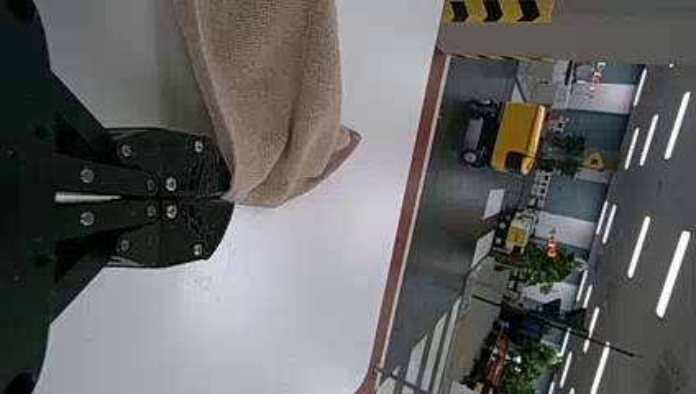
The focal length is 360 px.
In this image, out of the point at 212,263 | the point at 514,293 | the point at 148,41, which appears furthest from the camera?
the point at 514,293

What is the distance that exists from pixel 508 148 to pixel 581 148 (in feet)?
35.667

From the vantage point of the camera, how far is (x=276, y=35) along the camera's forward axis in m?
0.262

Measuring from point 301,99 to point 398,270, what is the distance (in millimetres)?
3047

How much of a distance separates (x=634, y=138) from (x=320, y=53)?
1311.7 centimetres

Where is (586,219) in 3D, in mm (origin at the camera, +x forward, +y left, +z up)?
(12477, -8237, -838)

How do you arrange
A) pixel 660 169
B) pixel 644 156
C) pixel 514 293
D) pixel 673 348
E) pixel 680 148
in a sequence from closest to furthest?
pixel 673 348, pixel 680 148, pixel 660 169, pixel 644 156, pixel 514 293

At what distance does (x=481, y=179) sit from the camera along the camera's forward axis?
5.519 m

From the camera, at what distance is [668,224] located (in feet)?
19.491

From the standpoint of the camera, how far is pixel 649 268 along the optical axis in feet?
20.741

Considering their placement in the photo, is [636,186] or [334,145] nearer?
[334,145]

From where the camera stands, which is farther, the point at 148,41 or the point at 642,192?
the point at 642,192

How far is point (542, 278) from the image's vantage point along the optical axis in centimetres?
825.2

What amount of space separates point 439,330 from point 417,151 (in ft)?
11.361

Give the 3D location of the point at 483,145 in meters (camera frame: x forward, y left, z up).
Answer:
(4.093, -1.496, 0.577)

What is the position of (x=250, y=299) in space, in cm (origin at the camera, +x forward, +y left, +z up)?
(35.3, 10.2, -10.3)

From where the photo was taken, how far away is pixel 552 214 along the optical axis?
1301.1cm

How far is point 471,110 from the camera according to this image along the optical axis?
13.517ft

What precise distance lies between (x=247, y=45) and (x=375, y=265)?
0.430 m

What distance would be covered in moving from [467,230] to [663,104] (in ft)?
22.909

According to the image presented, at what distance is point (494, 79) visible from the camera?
4.739 m

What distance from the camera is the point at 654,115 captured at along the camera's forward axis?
919.6 cm

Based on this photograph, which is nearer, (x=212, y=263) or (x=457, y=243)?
(x=212, y=263)
